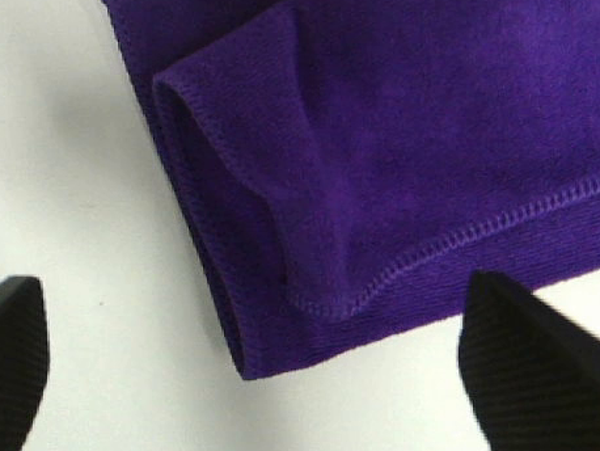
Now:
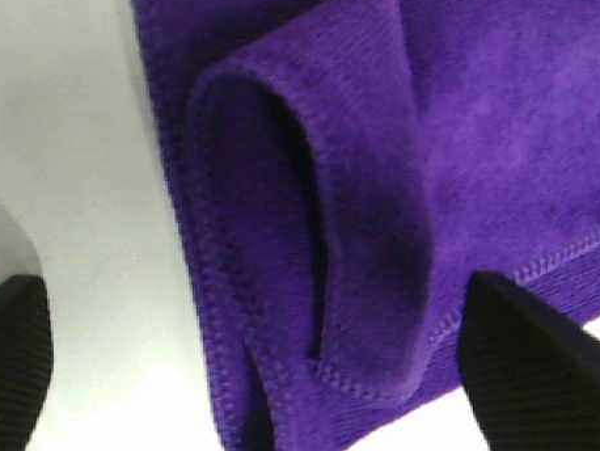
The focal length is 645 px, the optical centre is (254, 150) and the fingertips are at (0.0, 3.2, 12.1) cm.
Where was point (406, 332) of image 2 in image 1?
[322, 256]
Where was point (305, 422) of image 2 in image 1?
[271, 326]
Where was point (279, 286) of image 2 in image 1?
[252, 230]
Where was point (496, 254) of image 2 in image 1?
[446, 210]
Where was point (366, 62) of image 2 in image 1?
[245, 64]
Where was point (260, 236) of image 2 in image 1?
[228, 193]
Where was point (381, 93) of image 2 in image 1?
[255, 85]
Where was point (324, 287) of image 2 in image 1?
[277, 230]
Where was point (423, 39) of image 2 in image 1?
[315, 45]
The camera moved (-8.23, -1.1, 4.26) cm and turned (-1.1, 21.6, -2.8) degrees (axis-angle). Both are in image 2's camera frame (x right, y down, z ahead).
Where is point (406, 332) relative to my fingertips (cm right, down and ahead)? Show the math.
Match in image 1: (322, 256)
Lens distortion: small
Without the rotation = (322, 256) rotated by (1.1, -21.6, 2.8) degrees = (69, 244)
Disparity in x = 69 − 406 = -337 px
Pixels from centre = 69 − 254 = -185 px
Depth = (focal length × move right − pixels from centre × move ahead) / disparity = (645 × (-8.23) − (-185) × 4.26) / (-337) = (-5308.35 − (-788.1)) / (-337) = -4520.25 / (-337) = 13.4 cm
Right of the camera = (x − centre x) × depth / focal length = (406 − 254) × 13.4 / 645 = 3.2 cm
Down from the camera = (y − centre y) × depth / focal length = (332 − 150) × 13.4 / 645 = 3.8 cm
Offset = (right, down, depth) − fingertips = (3.2, 3.8, 13.4) − (0.0, 3.2, 12.1) = (3.2, 0.6, 1.3) cm
Between the fingers? maybe
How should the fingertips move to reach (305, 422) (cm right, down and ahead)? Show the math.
Match in image 1: (271, 326)
Lens distortion: small
Without the rotation = (271, 326) rotated by (1.1, -21.6, 2.8) degrees = (10, 318)
Disparity in x = 10 − 305 = -295 px
Pixels from centre = 10 − 254 = -244 px
Depth = (focal length × move right − pixels from centre × move ahead) / disparity = (645 × (-8.23) − (-244) × 4.26) / (-295) = (-5308.35 − (-1039.44)) / (-295) = -4268.91 / (-295) = 14.5 cm
Right of the camera = (x − centre x) × depth / focal length = (305 − 254) × 14.5 / 645 = 1.1 cm
Down from the camera = (y − centre y) × depth / focal length = (422 − 150) × 14.5 / 645 = 6.1 cm
Offset = (right, down, depth) − fingertips = (1.1, 6.1, 14.5) − (0.0, 3.2, 12.1) = (1.1, 2.9, 2.4) cm
Between the fingers? no
